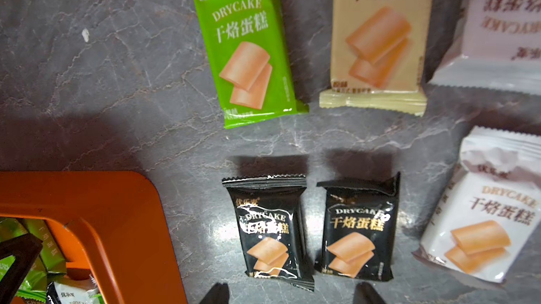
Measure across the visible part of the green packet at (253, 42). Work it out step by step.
True size: about 4.3 cm
Edge pixels: (208, 55), (284, 35)
Apparent size = sqrt((284 - 208)^2 + (55 - 35)^2) = 79 px
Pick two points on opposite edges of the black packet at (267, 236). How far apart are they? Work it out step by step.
True size: about 7.3 cm
Edge pixels: (263, 176), (271, 278)
Apparent size = sqrt((271 - 263)^2 + (278 - 176)^2) = 102 px
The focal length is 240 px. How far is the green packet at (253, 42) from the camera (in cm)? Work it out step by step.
Distance from the camera = focal length * true size / apparent size = 240 * 4.3 / 79 = 13.1 cm
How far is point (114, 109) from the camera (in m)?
0.171
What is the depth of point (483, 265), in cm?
13.8
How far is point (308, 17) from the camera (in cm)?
13.0
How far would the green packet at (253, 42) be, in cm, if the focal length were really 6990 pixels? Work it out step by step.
Distance from the camera = focal length * true size / apparent size = 6990 * 4.3 / 79 = 380.5 cm
